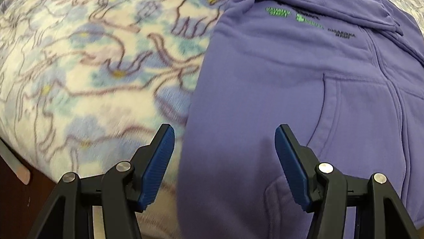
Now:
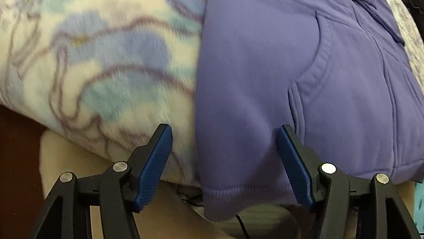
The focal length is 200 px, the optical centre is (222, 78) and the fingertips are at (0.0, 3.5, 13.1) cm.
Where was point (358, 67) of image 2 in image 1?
[367, 138]
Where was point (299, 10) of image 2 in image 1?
[302, 79]
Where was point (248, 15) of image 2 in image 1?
[235, 109]
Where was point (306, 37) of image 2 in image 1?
[305, 116]
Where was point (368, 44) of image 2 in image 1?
[385, 98]
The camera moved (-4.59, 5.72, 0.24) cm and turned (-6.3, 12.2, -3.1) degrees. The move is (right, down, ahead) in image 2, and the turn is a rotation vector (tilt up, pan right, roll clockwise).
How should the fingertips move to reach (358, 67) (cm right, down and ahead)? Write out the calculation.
Same point in image 1: (367, 138)
Lens distortion: large, but it mostly cancels out here
Corrected for the turn = (367, 138) rotated by (6.3, -12.2, 3.1) degrees = (305, 115)
Shift in x = 305 - 358 = -53 px
Pixels from centre = 305 - 222 = 83 px
Depth = (focal length · move right - pixels from centre · move ahead) / shift = (200 · (-4.59) - 83 · 0.24) / (-53) = (-918 - 19.92) / (-53) = -937.92 / (-53) = 17.7 cm
Right of the camera ≈ 14.7 cm
Down from the camera ≈ -1.2 cm
Offset = (right, down, depth) - fingertips = (14.7, -1.2, 17.7) - (0.0, 3.5, 13.1) = (14.7, -4.7, 4.6) cm
Between the fingers? no
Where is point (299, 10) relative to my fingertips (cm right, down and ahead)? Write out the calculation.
Same point in image 1: (302, 79)
Lens distortion: too large to triangulate
Estimated depth ≈ 19.5 cm
Right of the camera ≈ 8.3 cm
Down from the camera ≈ -7.2 cm
Offset = (right, down, depth) - fingertips = (8.3, -7.2, 19.5) - (0.0, 3.5, 13.1) = (8.3, -10.7, 6.4) cm
Between the fingers? no
